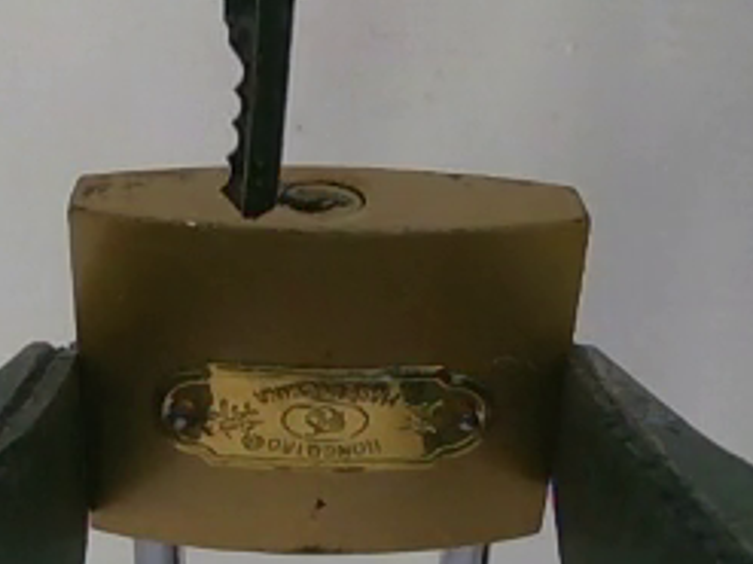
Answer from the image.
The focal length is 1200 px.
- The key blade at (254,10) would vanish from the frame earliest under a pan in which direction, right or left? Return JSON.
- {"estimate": "right"}
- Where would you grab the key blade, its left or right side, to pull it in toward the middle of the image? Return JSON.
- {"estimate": "right"}
